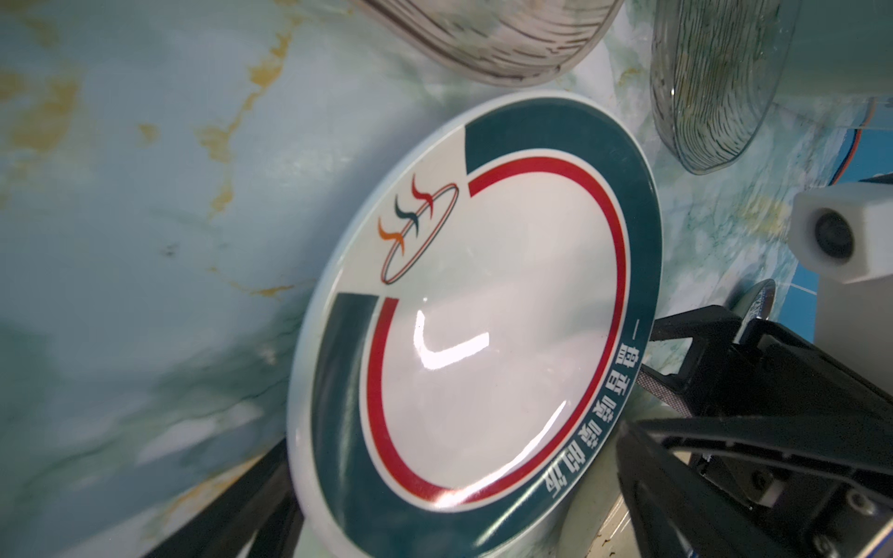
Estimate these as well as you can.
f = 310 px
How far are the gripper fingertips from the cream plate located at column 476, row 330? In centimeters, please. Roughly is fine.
The gap is 4 centimeters.
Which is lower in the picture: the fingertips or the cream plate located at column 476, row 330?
The fingertips are lower in the picture.
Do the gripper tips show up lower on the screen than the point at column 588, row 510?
No.
